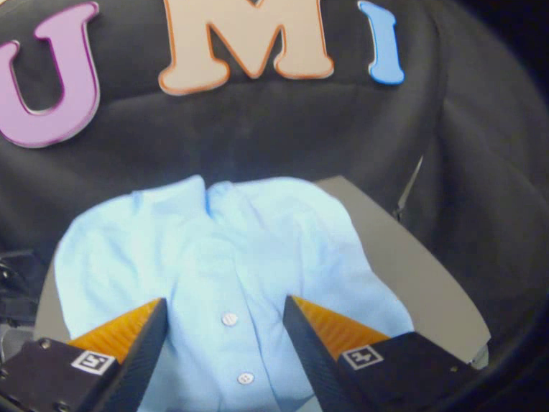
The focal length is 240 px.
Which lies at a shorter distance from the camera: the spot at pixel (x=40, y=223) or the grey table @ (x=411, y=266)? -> The grey table @ (x=411, y=266)
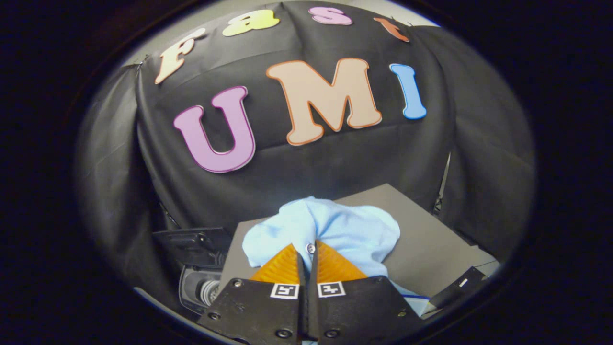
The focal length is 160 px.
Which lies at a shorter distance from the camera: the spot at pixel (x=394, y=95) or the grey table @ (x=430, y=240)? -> The grey table @ (x=430, y=240)
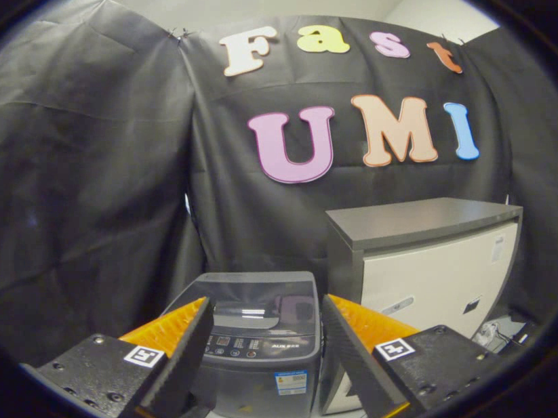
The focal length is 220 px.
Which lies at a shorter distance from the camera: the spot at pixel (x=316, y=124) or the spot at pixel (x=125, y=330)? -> The spot at pixel (x=125, y=330)
